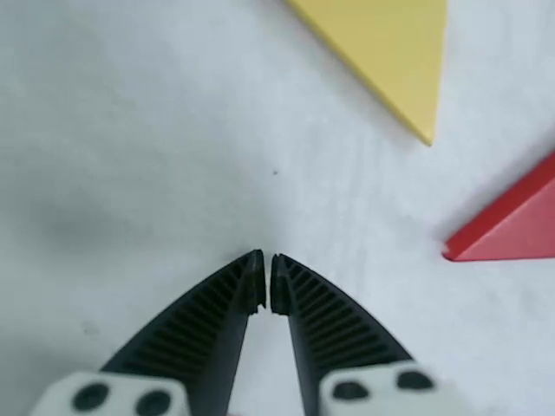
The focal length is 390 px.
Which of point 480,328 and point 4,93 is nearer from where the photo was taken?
point 4,93

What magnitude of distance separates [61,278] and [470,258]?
0.128 m

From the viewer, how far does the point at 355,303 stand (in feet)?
0.333

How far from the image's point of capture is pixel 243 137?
0.111 meters

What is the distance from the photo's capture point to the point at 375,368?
78 millimetres

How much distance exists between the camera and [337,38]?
0.095 metres

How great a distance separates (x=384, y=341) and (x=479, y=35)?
8.1 cm

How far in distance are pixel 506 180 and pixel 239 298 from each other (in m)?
0.084

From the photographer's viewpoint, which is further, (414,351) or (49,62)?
(414,351)

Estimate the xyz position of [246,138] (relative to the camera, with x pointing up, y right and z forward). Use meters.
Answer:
(0.020, -0.011, 0.111)

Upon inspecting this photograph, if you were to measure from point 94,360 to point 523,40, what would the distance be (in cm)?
16.7

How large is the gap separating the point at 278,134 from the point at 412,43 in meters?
0.041

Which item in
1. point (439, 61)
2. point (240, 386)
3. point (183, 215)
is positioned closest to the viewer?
point (439, 61)

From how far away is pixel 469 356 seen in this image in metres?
0.139

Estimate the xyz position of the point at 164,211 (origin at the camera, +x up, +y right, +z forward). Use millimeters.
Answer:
(-1, -37, 119)

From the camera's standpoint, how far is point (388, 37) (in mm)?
95

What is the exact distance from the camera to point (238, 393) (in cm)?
14.5

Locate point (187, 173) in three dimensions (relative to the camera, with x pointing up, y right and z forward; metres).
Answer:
(0.010, -0.029, 0.115)

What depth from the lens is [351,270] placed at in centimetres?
12.6

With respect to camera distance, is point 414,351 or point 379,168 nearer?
point 379,168

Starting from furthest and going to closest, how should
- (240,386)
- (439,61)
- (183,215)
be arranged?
(240,386) → (183,215) → (439,61)

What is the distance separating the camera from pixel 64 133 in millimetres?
110

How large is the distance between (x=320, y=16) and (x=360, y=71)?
0.053 feet
